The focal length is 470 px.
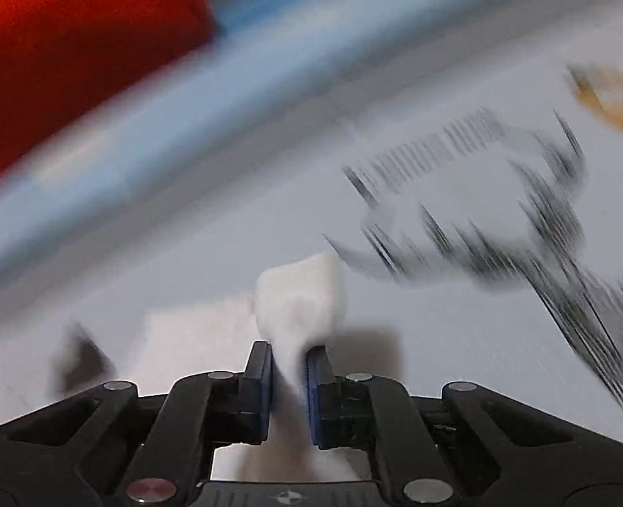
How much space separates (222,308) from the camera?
0.922 ft

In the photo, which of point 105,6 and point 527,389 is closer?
point 527,389

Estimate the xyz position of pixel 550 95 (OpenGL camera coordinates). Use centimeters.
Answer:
(17.6, 11.4, -29.9)

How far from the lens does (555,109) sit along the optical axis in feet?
0.947

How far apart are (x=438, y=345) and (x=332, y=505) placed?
168mm

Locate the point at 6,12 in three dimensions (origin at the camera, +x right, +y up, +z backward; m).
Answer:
(-0.365, 0.290, -0.423)

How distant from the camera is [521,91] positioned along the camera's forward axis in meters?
0.313

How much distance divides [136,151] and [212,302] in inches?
9.19

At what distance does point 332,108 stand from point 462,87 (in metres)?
0.111

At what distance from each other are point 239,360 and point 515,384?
144 millimetres

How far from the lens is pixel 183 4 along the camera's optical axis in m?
0.529

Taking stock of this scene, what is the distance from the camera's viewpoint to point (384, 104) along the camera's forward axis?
36.1 cm

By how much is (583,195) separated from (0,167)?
2.242ft

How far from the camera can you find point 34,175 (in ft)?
1.645

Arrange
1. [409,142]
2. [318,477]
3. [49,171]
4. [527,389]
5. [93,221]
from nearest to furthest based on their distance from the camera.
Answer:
[318,477], [527,389], [409,142], [93,221], [49,171]

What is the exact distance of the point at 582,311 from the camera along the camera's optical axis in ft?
0.638

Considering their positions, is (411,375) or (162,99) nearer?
(411,375)

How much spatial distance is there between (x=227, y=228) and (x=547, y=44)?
1.022 feet

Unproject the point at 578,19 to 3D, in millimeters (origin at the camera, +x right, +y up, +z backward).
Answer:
(254, 217, -352)

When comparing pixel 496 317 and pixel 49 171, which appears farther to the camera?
pixel 49 171

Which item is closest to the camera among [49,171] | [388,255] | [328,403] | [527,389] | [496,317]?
[328,403]

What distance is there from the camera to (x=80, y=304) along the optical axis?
33.7 cm

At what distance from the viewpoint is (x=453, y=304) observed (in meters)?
0.225
